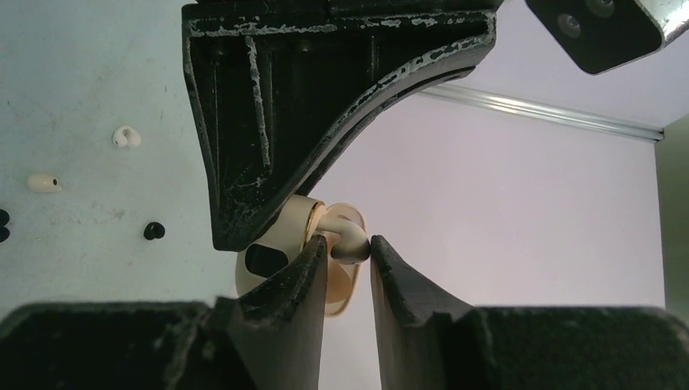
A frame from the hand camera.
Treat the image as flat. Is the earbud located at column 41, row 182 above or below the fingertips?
above
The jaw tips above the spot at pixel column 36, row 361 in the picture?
yes
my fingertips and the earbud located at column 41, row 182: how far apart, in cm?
~27.9 centimetres
